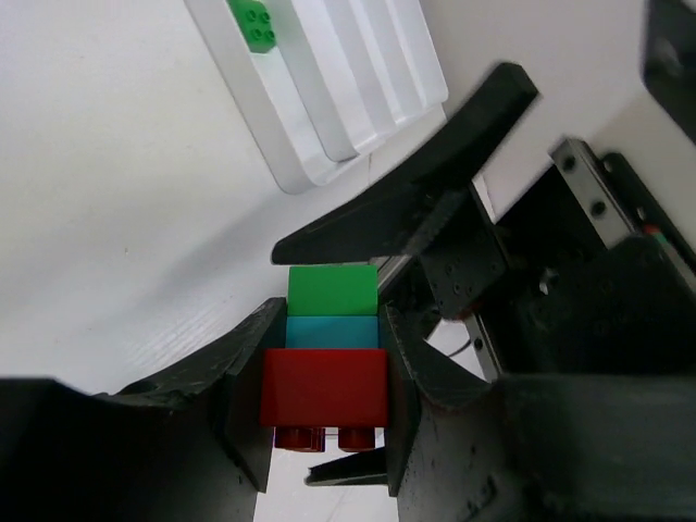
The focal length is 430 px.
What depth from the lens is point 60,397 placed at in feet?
0.129

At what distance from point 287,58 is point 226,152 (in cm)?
12.9

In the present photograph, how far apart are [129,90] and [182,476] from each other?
329 millimetres

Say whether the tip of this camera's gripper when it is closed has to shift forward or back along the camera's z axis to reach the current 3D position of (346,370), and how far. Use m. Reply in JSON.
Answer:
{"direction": "back", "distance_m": 0.041}

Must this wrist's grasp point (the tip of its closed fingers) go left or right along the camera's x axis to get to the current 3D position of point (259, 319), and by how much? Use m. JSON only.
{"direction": "left", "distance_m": 0.020}

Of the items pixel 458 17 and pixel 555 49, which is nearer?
pixel 555 49

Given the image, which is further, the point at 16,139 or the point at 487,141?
the point at 16,139

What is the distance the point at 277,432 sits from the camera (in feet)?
0.367

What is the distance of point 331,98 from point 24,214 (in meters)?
0.280

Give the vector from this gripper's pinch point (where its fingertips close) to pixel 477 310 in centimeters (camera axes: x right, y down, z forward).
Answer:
(6.5, 0.4, 4.4)

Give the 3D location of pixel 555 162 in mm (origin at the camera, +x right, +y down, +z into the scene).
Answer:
(75, -37, 154)

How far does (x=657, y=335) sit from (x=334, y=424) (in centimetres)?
9.3

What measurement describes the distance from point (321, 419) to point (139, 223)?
0.866ft

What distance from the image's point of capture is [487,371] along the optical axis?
185 millimetres

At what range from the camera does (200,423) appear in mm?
68

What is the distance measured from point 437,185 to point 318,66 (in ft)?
0.968

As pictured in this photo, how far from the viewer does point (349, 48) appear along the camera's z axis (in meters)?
0.495

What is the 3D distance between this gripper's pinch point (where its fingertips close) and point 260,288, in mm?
250

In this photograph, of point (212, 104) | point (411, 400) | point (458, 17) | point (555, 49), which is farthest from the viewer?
point (458, 17)

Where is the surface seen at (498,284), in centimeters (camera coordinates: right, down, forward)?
(6.3, 0.8, 17.7)

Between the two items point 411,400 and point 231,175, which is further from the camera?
point 231,175

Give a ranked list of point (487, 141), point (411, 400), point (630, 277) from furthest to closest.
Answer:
point (487, 141) > point (630, 277) > point (411, 400)

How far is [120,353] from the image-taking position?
29.5 cm

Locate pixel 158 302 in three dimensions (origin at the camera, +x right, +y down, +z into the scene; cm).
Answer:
(-14.2, 2.8, 31.8)

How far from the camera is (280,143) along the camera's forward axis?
38.2cm

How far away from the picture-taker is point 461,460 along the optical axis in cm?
5.2

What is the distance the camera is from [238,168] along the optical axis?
38.1cm
